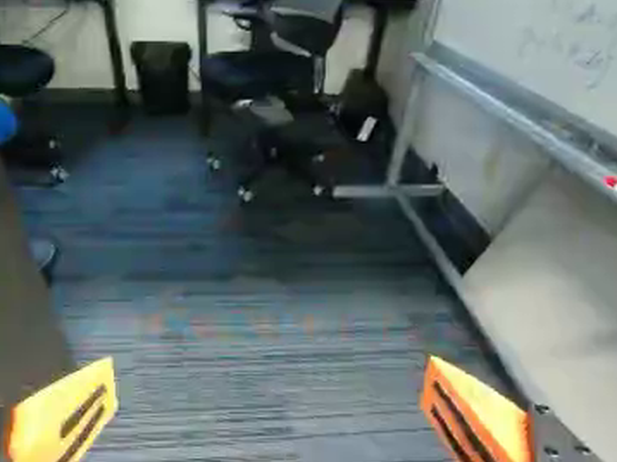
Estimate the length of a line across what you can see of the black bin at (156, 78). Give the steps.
Real size ≈ 31.3 cm
Endpoints: (138, 78), (188, 78)
Size in pixels = 188 - 138 = 50 px
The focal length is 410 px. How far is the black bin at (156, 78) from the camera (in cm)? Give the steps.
Depth = focal length · real size / size in pixels = 410 · 31.3 / 50 = 256.7 cm
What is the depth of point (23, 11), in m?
2.558
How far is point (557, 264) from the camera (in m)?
1.143
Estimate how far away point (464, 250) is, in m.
1.681
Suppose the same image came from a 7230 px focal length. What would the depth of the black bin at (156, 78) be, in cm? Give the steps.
Depth = focal length · real size / size in pixels = 7230 · 31.3 / 50 = 4526.0 cm
